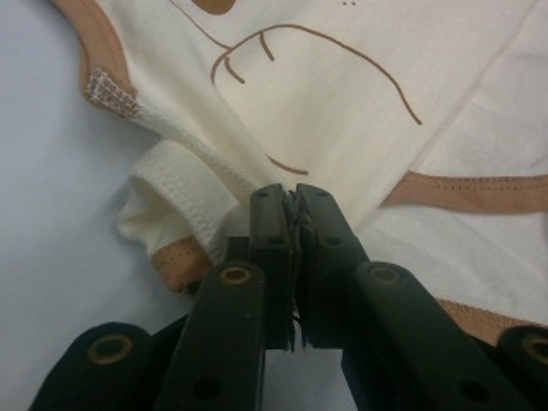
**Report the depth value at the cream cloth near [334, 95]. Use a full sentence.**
From the viewpoint of this photo, the cream cloth near [334, 95] is 0.136 meters away.

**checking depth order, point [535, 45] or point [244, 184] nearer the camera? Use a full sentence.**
Of point [244, 184] and point [535, 45], the one nearer the lens is point [244, 184].

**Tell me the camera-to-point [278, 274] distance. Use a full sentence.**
From where the picture was taken, point [278, 274] is about 0.077 meters away.

